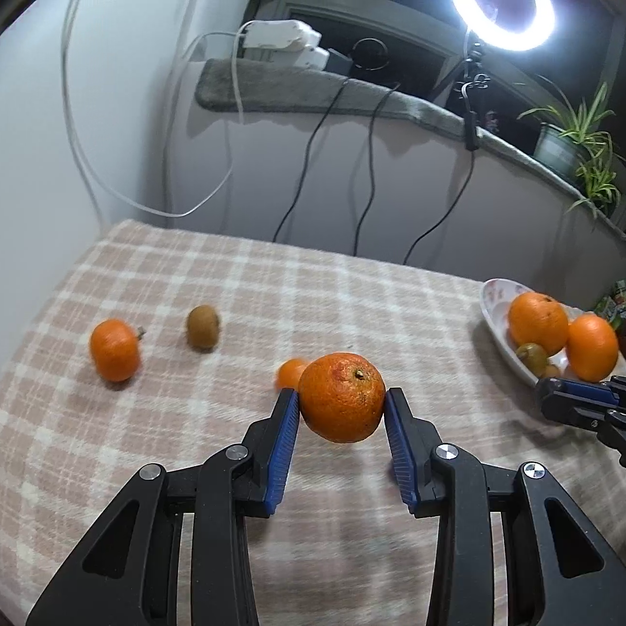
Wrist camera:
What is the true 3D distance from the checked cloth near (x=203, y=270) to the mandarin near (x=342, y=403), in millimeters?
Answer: About 189 millimeters.
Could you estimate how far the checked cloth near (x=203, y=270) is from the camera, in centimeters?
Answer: The depth is 23 centimeters.
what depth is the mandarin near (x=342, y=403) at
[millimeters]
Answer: The depth is 107 millimeters.
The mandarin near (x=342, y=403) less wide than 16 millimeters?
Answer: no
